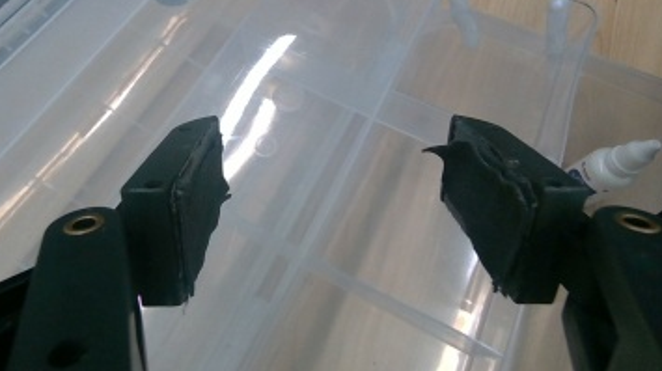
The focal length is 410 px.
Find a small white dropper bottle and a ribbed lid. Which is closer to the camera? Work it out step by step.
Small white dropper bottle: pixel (614, 161), depth ≈ 26.2 cm
Ribbed lid: pixel (312, 68), depth ≈ 37.0 cm
Comparison: 26.2 < 37.0
Answer: small white dropper bottle
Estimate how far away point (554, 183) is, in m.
0.075
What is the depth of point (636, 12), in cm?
40.4
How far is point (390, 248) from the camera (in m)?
0.299
